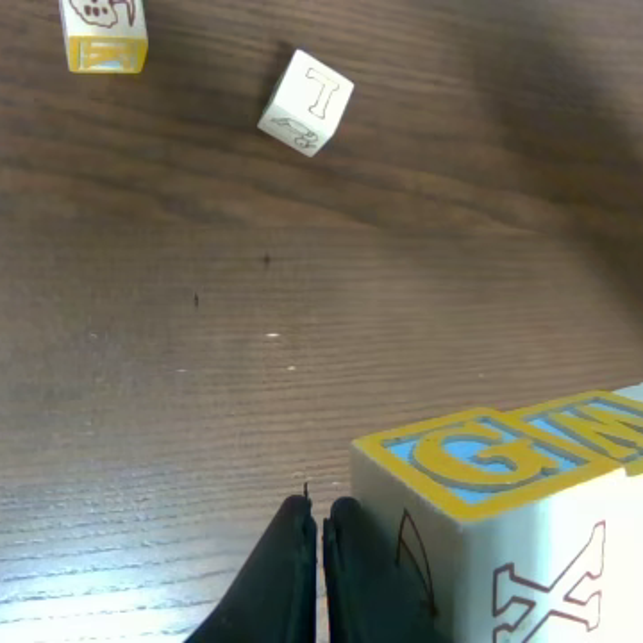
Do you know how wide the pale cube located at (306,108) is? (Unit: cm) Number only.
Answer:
3.2
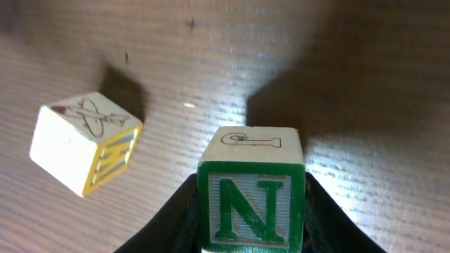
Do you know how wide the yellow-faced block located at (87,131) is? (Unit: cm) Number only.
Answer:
4.6
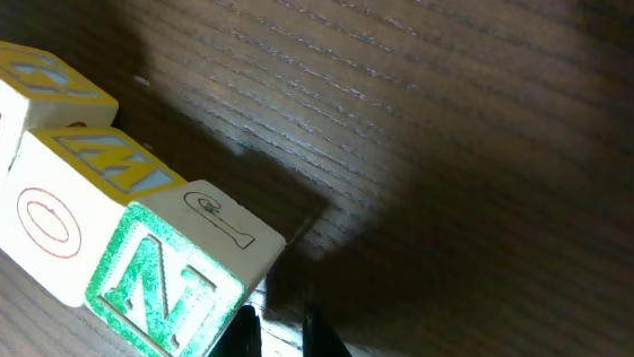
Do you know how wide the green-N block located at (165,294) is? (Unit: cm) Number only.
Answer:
2.9
